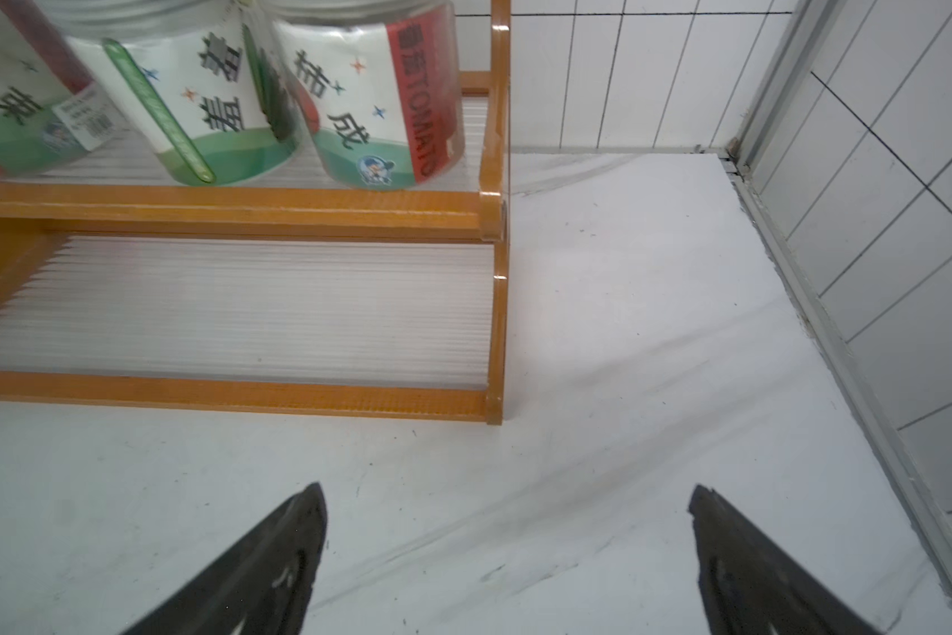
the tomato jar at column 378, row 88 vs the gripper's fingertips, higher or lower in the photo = higher
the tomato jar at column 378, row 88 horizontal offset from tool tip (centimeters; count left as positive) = +5.6
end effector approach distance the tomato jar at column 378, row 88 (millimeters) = 119
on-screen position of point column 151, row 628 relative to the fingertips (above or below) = below
